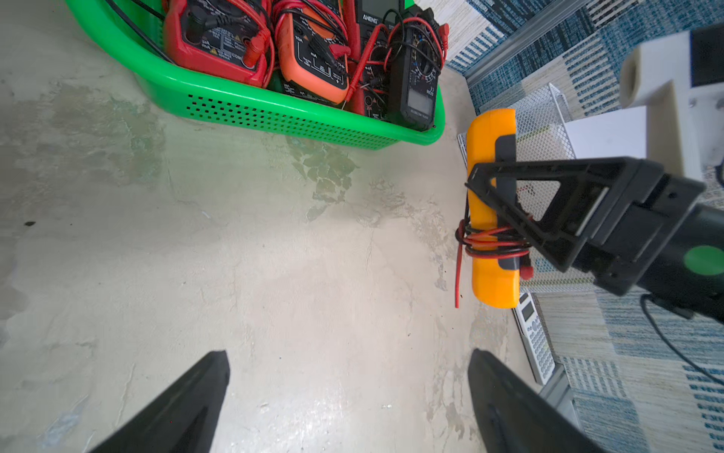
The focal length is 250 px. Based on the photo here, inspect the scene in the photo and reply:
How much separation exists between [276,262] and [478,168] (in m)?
0.205

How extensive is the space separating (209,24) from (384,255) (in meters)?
0.292

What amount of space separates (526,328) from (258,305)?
53.3cm

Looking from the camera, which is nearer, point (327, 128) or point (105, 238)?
point (105, 238)

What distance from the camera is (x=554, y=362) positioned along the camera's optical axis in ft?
1.923

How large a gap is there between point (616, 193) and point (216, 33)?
28.5 cm

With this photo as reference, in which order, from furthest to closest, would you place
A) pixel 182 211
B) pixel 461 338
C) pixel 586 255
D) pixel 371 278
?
1. pixel 461 338
2. pixel 371 278
3. pixel 182 211
4. pixel 586 255

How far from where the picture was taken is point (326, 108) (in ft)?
0.747

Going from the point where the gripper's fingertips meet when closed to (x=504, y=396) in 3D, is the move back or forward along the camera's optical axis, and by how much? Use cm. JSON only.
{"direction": "back", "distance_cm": 1.9}

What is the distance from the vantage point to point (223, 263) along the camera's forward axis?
23.8 cm

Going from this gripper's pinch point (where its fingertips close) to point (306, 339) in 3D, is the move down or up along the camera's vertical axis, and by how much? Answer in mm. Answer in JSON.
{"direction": "down", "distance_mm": 66}

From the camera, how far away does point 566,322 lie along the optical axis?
0.588 m

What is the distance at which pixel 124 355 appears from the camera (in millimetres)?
186

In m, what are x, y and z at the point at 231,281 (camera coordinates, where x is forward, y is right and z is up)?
(0.238, -0.112, -0.054)

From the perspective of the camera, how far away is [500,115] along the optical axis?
18.7cm

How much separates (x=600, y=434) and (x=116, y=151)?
3.127ft

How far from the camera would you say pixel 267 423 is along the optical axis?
22.6 cm

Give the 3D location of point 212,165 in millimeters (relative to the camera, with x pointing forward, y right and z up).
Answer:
(254, -138, 51)

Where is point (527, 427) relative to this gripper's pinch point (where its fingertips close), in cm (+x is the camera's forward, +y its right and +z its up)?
(-2.8, 4.7, -0.1)

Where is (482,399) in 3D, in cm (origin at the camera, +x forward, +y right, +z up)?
(9.0, 4.7, -6.0)

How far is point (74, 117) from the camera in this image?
202 millimetres

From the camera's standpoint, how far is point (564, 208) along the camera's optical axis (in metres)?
0.157

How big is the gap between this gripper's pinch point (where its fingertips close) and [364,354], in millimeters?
229

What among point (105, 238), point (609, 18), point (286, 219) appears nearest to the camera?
point (105, 238)

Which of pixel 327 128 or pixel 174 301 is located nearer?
pixel 174 301

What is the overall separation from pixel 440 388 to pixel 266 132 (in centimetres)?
39.3

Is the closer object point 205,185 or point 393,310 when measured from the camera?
point 205,185
